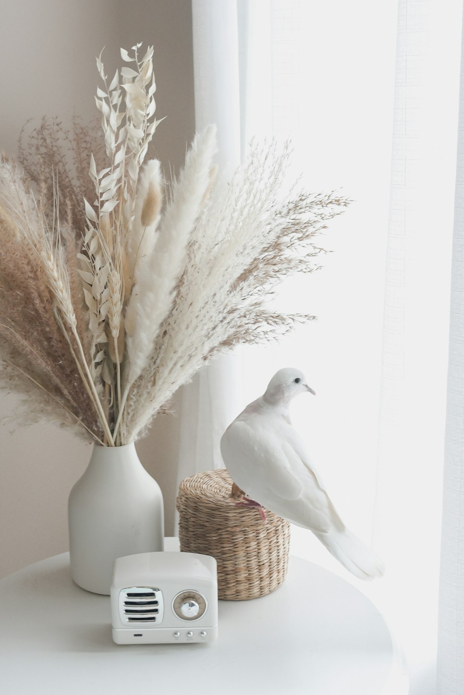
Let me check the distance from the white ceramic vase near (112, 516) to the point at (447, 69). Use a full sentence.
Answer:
The direct distance between the white ceramic vase near (112, 516) and the point at (447, 69) works out to 604 mm.
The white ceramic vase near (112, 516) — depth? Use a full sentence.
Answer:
The depth of the white ceramic vase near (112, 516) is 1126 mm.
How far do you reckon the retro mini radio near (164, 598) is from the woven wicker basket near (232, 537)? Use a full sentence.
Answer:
The retro mini radio near (164, 598) and the woven wicker basket near (232, 537) are 108 mm apart.
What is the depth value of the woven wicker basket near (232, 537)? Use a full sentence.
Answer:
The woven wicker basket near (232, 537) is at a depth of 1106 mm.
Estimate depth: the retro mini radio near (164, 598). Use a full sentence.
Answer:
Along the camera's viewing axis, the retro mini radio near (164, 598) is 1037 mm out.
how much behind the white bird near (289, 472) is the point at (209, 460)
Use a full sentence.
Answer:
Relative to the camera, the point at (209, 460) is deeper than the white bird near (289, 472) by 444 mm.
